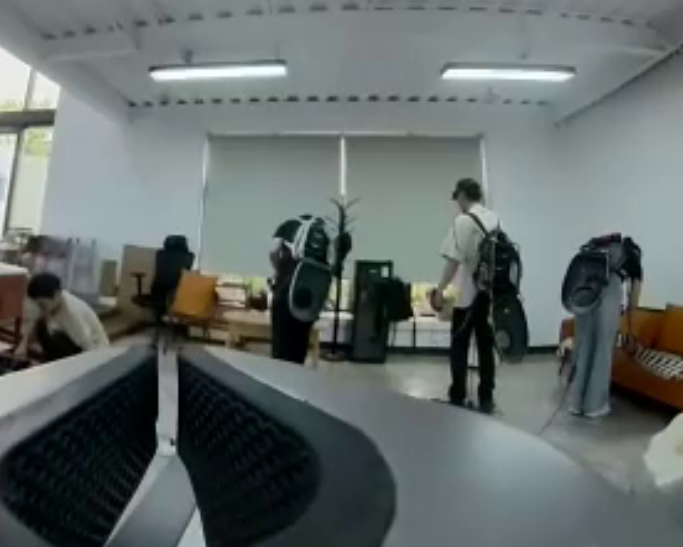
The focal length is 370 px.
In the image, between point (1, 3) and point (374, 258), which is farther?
point (374, 258)

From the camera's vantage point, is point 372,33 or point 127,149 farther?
point 127,149

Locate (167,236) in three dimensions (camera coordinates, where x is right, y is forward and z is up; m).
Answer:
(-1.992, 4.082, 0.370)

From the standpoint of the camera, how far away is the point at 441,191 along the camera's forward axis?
180.19 inches

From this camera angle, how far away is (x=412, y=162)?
14.790 ft

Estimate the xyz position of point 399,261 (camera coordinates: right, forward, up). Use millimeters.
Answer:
(658, 4595, 132)

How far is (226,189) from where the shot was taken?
425.2 centimetres

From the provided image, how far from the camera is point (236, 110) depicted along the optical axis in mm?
4053

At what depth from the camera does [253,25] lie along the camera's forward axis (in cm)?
230.5

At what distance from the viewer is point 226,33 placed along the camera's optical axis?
228.9 cm

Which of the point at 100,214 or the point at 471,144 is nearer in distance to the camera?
the point at 100,214

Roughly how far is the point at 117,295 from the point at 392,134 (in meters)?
3.72

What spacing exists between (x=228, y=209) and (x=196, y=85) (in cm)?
152.0

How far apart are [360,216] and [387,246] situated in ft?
1.49

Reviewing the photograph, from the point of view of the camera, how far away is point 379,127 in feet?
14.10

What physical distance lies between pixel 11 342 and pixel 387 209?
4014 mm

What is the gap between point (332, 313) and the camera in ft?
14.42

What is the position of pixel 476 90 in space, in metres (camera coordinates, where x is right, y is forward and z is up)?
(1.605, 4.043, 1.868)

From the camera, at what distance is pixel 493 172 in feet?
14.75

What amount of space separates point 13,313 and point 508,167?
516.0 centimetres

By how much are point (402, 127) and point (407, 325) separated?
7.119ft
